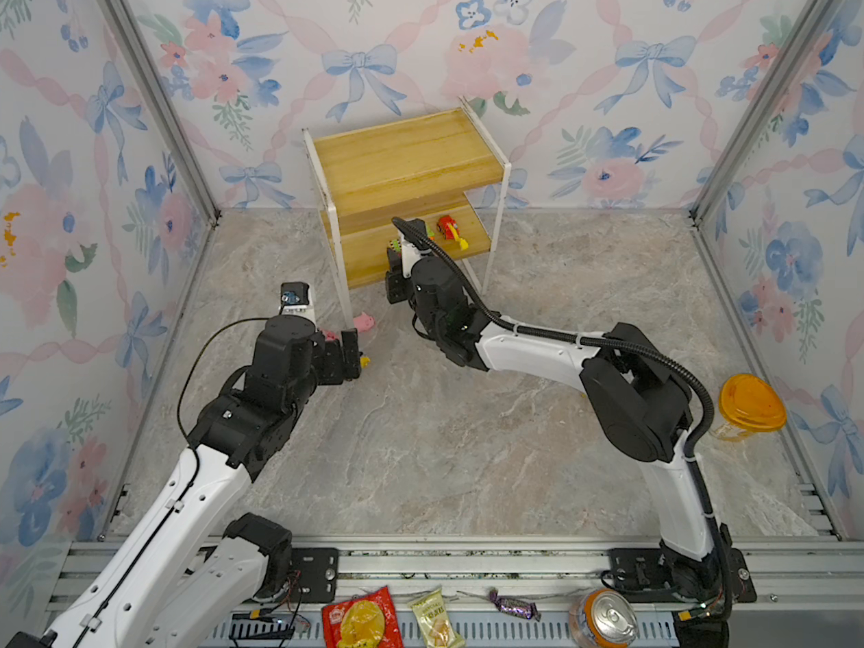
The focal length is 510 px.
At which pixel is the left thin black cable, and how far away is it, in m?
(226, 326), 0.615 m
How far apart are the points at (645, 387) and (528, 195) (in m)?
0.741
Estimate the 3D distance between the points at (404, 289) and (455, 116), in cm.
34.2
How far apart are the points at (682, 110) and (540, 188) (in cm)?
33.6
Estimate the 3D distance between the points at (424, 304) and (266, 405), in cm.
25.9
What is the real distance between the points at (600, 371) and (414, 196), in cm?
38.9
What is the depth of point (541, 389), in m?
0.951
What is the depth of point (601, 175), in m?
1.196
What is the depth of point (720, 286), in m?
1.124
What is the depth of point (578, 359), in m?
0.571
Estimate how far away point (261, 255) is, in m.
1.156
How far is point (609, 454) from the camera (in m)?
0.879
